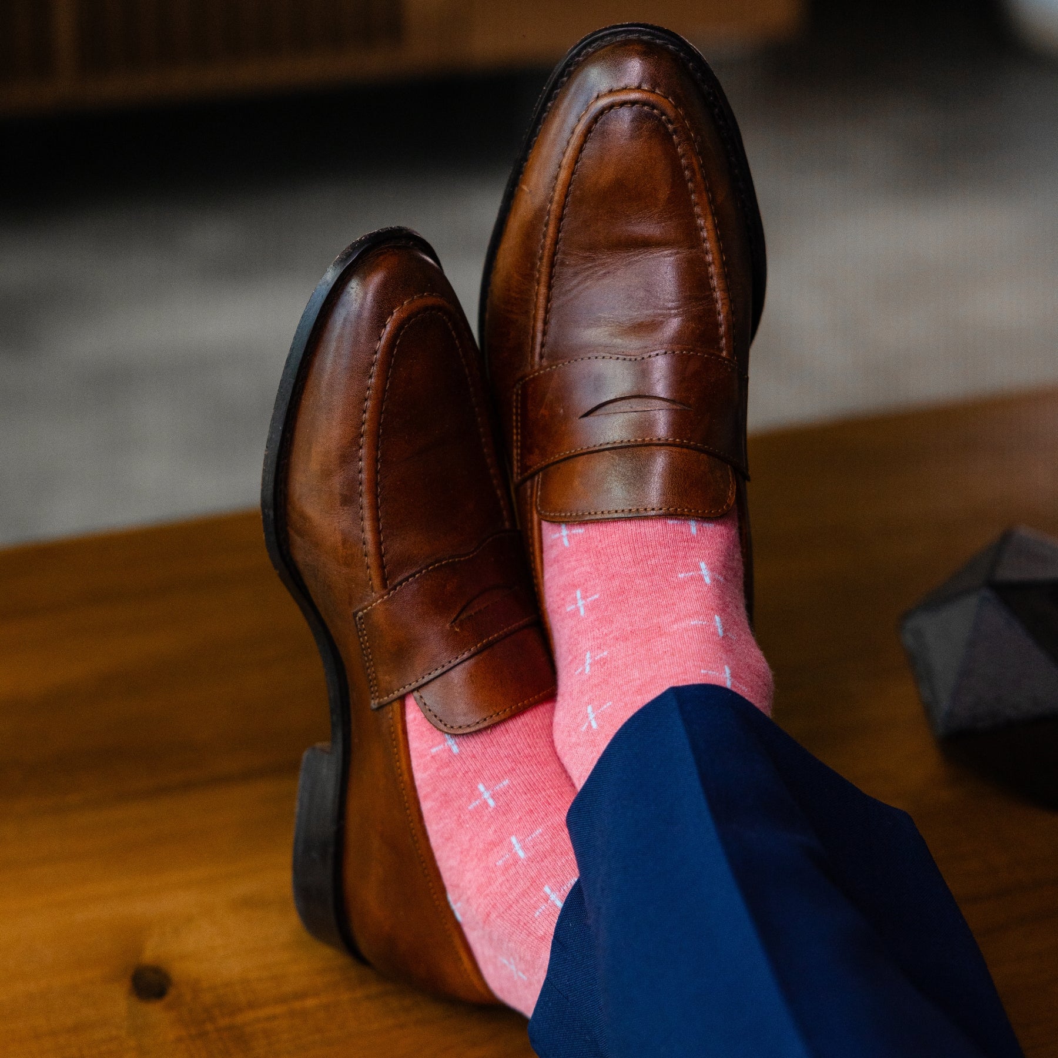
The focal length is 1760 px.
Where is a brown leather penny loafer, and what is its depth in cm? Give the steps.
Location: (394, 588)
Edges: (388, 228), (404, 980)
Size in the image = sqrt((404 - 388)^2 + (980 - 228)^2) = 752 px
True size ≈ 26.9 cm
Depth = focal length * true size / size in the image = 1760 * 26.9 / 752 = 63.0 cm
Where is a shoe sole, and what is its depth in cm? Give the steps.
Location: (335, 751)
Edges: (320, 936), (346, 248)
Size in the image = sqrt((346 - 320)^2 + (936 - 248)^2) = 688 px
True size ≈ 24.4 cm
Depth = focal length * true size / size in the image = 1760 * 24.4 / 688 = 62.4 cm
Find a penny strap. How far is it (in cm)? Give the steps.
Location: (629, 407)
Edges: (515, 417), (744, 398)
Size in the image = sqrt((744 - 515)^2 + (417 - 398)^2) = 230 px
True size ≈ 8.7 cm
Depth = focal length * true size / size in the image = 1760 * 8.7 / 230 = 66.6 cm
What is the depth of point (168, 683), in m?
0.70
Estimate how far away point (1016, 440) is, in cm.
79.7
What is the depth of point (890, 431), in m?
0.81
